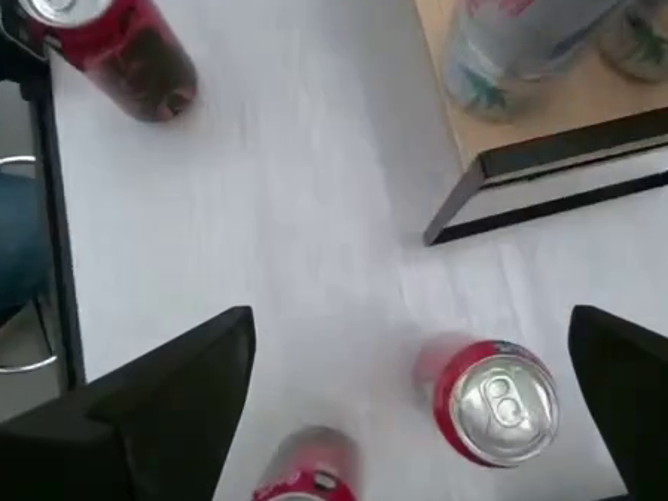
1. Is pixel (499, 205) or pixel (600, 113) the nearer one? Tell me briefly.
Looks like pixel (600, 113).
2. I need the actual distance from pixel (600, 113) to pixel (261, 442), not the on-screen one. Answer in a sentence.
That's roughly 301 millimetres.
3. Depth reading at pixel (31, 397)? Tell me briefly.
Looks like 1068 millimetres.
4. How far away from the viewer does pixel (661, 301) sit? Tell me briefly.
Close to 348 millimetres.
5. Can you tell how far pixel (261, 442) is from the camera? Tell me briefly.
Maybe 353 millimetres.
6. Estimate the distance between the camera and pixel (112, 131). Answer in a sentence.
I'd say 390 millimetres.
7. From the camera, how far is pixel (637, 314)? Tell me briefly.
About 348 millimetres from the camera.
